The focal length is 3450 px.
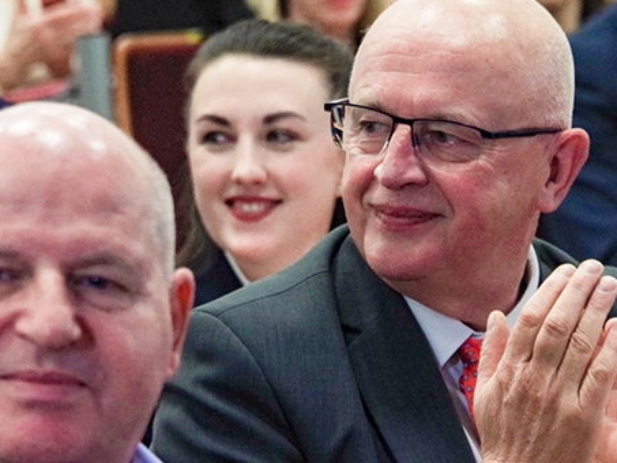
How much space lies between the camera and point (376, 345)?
15.8 ft

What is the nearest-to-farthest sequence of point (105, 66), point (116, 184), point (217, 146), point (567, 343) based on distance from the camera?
point (116, 184) → point (567, 343) → point (217, 146) → point (105, 66)

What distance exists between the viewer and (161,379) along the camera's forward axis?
11.3ft

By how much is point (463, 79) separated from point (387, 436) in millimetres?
605

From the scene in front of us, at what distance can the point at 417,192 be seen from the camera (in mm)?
4955

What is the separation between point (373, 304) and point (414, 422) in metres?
0.26

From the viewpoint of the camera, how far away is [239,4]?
30.3ft

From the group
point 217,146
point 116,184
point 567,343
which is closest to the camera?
point 116,184

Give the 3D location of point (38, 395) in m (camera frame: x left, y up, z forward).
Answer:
(0.25, -0.15, 3.25)

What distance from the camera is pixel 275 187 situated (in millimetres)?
6456

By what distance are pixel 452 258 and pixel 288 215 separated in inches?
61.9

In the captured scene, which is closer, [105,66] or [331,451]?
[331,451]

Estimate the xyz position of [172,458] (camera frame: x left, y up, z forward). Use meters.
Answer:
(0.18, -0.30, 4.63)

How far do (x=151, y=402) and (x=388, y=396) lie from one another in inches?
52.7

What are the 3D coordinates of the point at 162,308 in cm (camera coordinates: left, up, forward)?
(15, -8, 345)

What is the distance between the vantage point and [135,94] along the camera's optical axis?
26.0 ft

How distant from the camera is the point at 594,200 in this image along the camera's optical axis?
7.42 m

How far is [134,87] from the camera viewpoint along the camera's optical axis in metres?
7.92

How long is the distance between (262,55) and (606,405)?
204 cm

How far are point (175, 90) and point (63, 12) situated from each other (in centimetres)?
31

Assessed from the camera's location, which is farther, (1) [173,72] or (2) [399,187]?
(1) [173,72]

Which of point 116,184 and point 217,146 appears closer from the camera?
point 116,184

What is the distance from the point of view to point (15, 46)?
26.1ft
